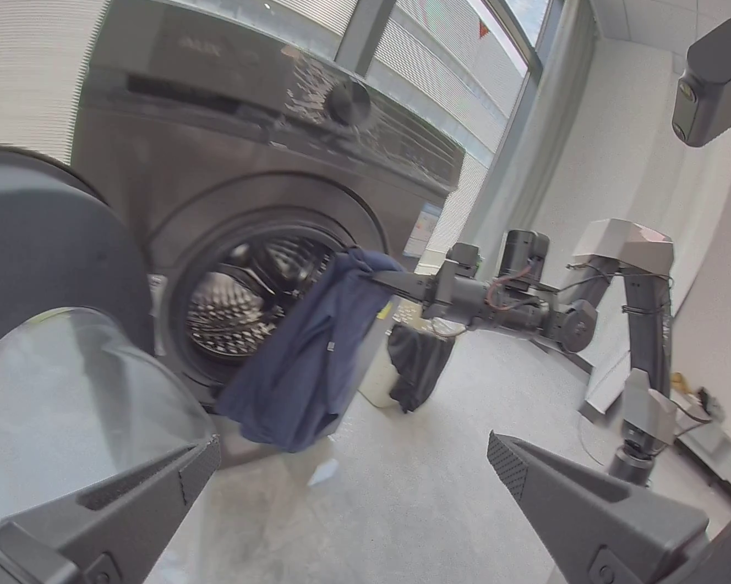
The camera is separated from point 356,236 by 469mm.
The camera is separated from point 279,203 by 358mm.
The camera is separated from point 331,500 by 627mm.
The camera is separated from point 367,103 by 336mm.
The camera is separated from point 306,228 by 398mm.
